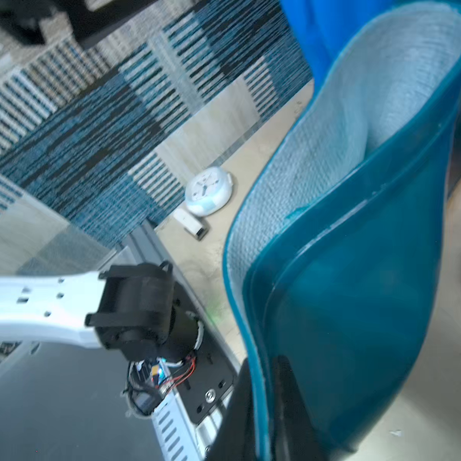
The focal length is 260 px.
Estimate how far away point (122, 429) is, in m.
0.346
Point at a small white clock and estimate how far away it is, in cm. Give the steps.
Position in the image: (208, 191)
Edge pixels: (185, 204), (231, 178)
Apparent size = √((231 - 185)² + (204 - 178)²) = 53 px
True size ≈ 10.3 cm
Depth = focal length · true size / apparent size = 260 · 10.3 / 53 = 50.5 cm
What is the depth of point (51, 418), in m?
0.400
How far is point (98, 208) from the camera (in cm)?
53.8
